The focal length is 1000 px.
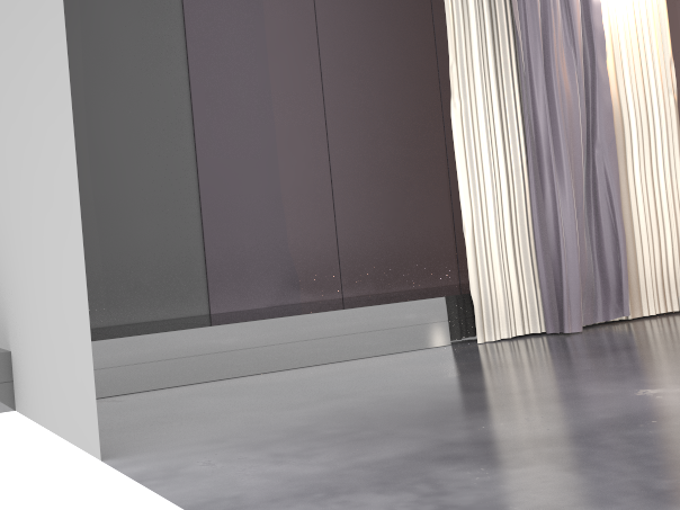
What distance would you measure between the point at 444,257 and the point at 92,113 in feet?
9.18

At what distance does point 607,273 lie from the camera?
6.54 meters

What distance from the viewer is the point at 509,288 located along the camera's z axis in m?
6.29

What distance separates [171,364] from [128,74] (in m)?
2.07

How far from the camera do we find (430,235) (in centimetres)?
741

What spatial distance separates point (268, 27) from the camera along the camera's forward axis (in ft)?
22.4

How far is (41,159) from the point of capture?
404 centimetres

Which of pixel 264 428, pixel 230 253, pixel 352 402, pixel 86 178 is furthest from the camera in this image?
pixel 230 253

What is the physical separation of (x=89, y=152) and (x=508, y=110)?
267 centimetres

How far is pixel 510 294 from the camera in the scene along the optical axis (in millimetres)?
6287

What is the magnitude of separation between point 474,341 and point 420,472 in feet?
11.1

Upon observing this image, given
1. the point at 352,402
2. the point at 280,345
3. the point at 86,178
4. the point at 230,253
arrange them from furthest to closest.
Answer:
the point at 230,253 → the point at 86,178 → the point at 280,345 → the point at 352,402

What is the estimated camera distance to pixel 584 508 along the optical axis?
2.49 meters

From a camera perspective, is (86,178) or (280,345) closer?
(280,345)

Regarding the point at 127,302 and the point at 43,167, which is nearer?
the point at 43,167

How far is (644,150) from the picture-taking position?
22.6 ft

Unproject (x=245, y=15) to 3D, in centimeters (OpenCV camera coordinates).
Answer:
(-65, -165, 676)

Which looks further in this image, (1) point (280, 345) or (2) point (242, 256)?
(2) point (242, 256)

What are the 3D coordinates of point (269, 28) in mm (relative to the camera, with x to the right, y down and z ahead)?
(-488, -1572, 6840)

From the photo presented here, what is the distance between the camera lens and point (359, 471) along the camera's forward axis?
307 centimetres

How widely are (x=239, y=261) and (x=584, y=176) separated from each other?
2330 mm

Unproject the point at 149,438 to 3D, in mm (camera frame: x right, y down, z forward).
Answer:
(-748, 717, 3912)

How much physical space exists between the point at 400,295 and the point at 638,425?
3.42 meters
